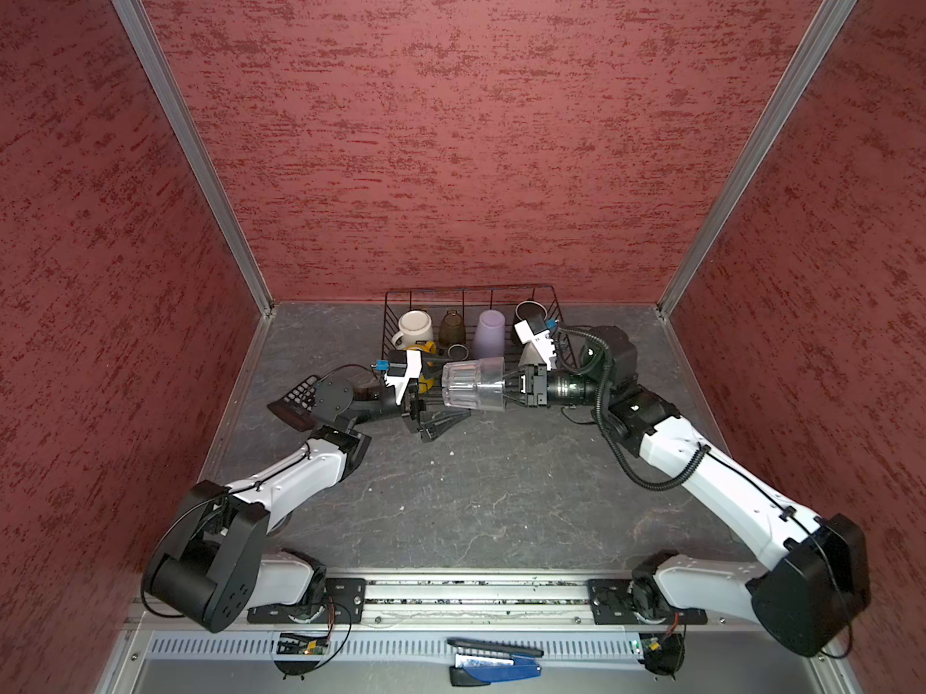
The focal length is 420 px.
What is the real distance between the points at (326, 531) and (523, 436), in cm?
46.9
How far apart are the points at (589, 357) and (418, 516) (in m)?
0.495
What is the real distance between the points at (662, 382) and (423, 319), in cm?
63.2
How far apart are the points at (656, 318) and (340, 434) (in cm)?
98.8
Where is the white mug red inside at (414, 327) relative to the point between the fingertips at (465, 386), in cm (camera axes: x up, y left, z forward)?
11.1, 11.1, 37.2
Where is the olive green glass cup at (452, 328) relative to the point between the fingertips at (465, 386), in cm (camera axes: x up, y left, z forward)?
10.9, 1.7, 38.0
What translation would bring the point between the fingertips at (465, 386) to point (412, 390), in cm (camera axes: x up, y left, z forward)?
-0.5, 8.4, -1.0
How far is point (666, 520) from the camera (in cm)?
85.8
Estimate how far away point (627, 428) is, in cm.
56.5
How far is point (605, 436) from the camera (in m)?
0.569
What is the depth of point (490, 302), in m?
1.145
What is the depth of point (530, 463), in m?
0.929
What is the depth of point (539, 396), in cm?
61.3
